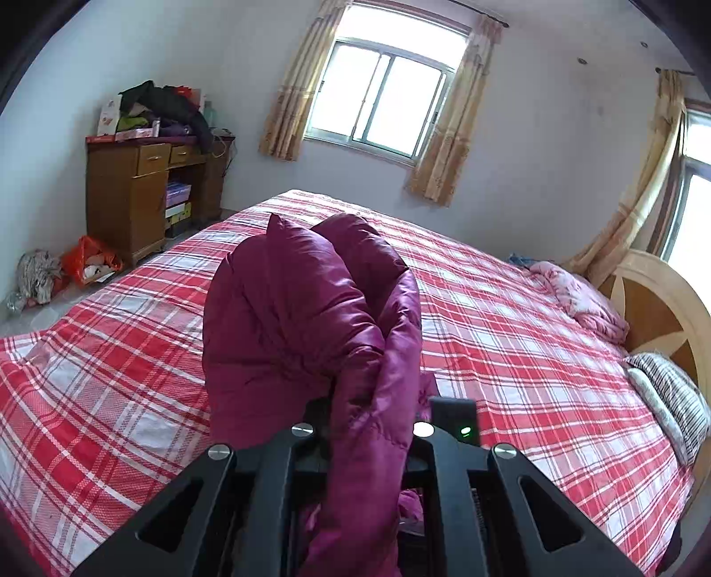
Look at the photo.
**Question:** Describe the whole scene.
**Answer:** A gripper is holding a puffy purple garment above a bed with a red and white plaid cover. Behind the bed are a cluttered wooden desk and a bright window with patterned curtains. A curved headboard, a pillow and some folded pink bedding are on the right.

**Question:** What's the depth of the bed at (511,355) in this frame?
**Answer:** 56.1 cm

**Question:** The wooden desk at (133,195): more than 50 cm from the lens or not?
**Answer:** yes

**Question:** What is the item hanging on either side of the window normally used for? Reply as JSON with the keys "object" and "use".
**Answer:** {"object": "curtain", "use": "covering a window to block light and give privacy"}

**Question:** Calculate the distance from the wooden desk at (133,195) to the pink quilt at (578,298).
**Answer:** 249.4 cm

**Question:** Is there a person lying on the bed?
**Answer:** No, nobody is lying on the bed.

